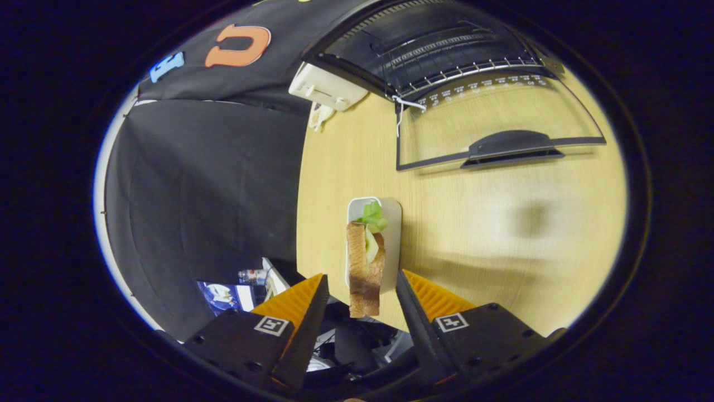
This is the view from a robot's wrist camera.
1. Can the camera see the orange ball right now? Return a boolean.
false
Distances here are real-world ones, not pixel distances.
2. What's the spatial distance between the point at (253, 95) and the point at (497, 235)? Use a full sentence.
The segment joining the point at (253, 95) and the point at (497, 235) has a length of 95.9 centimeters.
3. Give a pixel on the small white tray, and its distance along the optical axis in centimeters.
(392, 223), 23.7 centimeters
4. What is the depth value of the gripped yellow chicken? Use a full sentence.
I'd need a view that shows the gripped yellow chicken, and this one doesn't.
